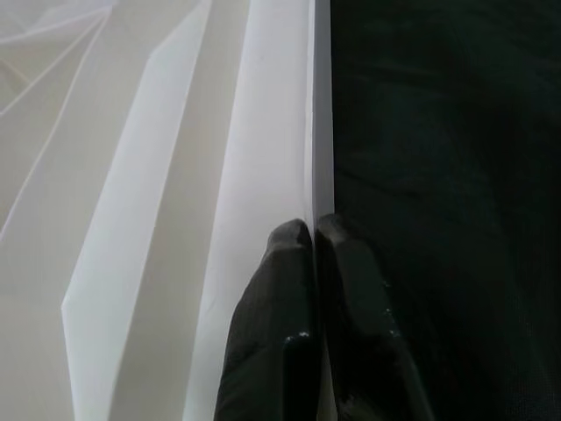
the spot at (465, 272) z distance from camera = 0.118m
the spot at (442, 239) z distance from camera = 0.126m
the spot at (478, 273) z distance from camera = 0.117m
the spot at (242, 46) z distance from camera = 0.184m
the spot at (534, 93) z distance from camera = 0.142m
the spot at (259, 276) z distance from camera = 0.072m
